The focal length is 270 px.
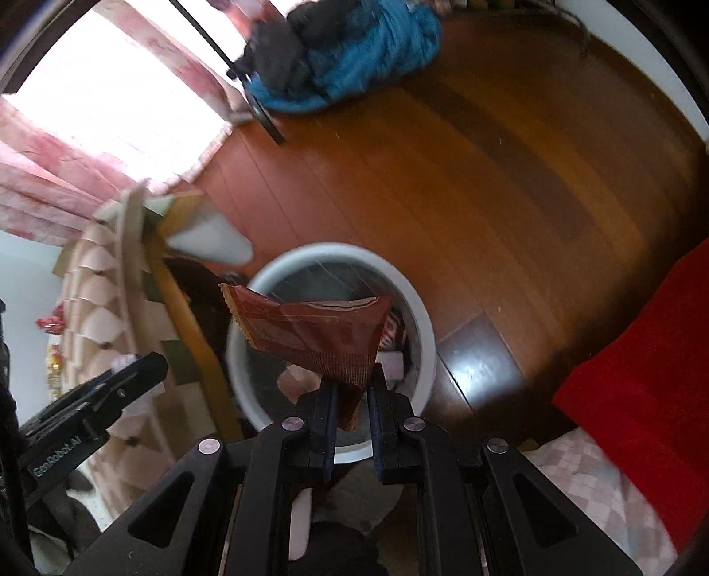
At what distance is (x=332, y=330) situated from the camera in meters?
0.102

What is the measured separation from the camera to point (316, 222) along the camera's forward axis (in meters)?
0.640

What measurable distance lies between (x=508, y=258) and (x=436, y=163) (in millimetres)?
276

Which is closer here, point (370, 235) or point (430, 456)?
point (430, 456)

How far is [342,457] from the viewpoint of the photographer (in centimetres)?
25.9

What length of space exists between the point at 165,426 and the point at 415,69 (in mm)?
1002

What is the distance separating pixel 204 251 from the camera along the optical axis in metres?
0.549

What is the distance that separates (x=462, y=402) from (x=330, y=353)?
473 millimetres

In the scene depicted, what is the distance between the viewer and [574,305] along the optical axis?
0.426 meters

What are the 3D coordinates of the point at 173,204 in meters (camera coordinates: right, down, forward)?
(-0.334, -0.179, 0.406)

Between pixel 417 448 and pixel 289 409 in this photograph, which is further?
pixel 289 409

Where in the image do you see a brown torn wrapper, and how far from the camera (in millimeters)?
[310, 337], 101 millimeters

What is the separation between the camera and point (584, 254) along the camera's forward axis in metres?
0.427

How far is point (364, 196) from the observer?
608mm

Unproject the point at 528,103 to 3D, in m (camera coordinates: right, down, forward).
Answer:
(0.496, -0.554, 0.496)

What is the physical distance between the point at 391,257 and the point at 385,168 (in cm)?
23.0

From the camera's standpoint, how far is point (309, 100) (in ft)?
1.959

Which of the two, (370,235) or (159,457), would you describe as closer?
(159,457)
